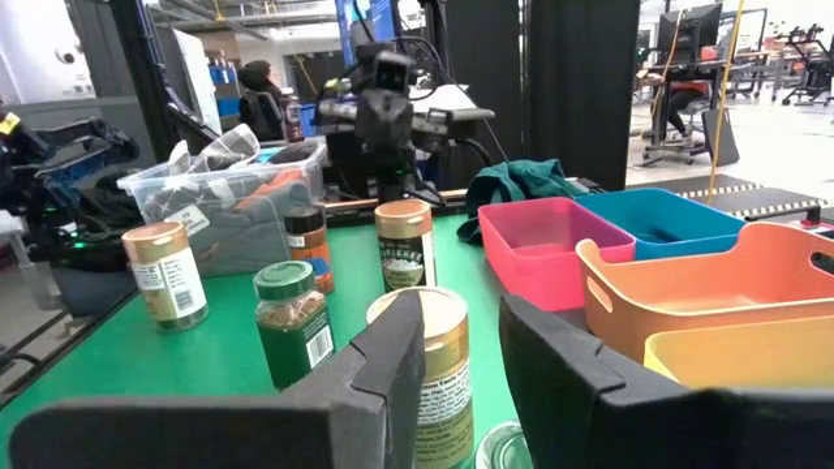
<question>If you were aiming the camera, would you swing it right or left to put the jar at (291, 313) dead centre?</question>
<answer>Left</answer>
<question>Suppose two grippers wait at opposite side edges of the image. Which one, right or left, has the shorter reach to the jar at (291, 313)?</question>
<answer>Left</answer>
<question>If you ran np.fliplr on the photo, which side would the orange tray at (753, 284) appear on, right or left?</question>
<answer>Left</answer>
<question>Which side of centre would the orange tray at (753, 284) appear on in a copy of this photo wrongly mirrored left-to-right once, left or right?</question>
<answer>Left</answer>
